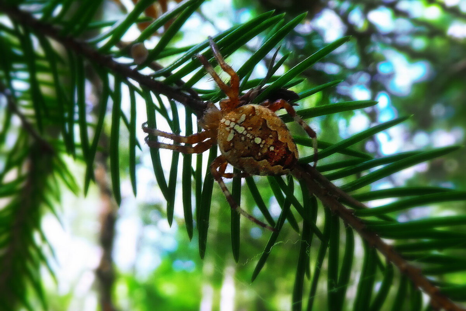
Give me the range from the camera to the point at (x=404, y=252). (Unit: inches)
1.8 in
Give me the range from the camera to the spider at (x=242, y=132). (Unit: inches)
2.4 in
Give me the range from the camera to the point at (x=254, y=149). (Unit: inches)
2.3 in
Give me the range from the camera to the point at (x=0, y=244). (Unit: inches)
3.0 in
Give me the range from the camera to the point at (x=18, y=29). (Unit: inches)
2.4 in
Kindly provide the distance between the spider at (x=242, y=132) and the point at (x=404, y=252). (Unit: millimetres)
27 mm
